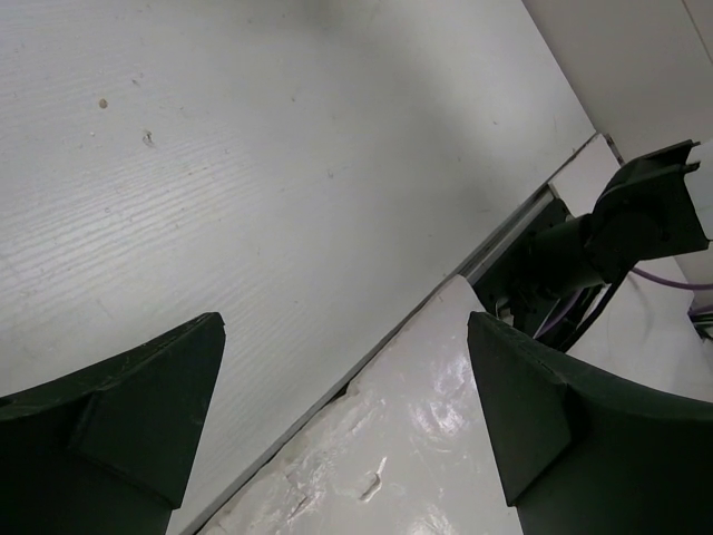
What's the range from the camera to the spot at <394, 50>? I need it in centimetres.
39.6 cm, roughly.
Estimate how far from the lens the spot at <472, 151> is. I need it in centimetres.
The spot at <472, 151> sits about 42.2 cm away.
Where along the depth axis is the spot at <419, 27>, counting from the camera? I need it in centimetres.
The spot at <419, 27> sits about 42.9 cm away.
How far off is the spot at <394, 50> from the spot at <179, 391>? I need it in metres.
Estimated: 0.376 m.
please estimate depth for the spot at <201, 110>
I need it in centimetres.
Close to 27.0 cm.
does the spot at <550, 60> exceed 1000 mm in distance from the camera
no
